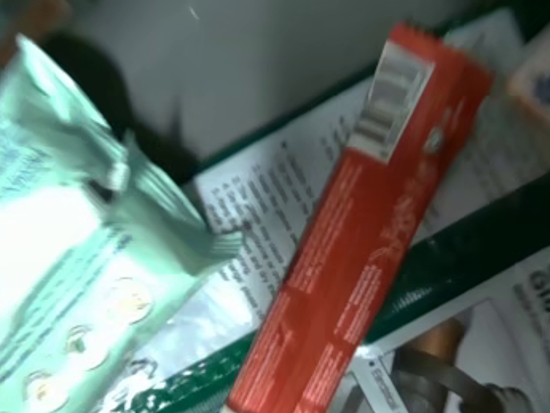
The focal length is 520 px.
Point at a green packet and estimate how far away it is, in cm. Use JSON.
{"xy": [21, 278], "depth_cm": 14.0}
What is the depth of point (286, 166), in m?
0.154
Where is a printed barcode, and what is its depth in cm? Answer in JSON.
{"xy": [400, 74], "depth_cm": 14.7}
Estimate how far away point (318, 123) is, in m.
0.154
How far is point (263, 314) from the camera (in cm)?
16.0
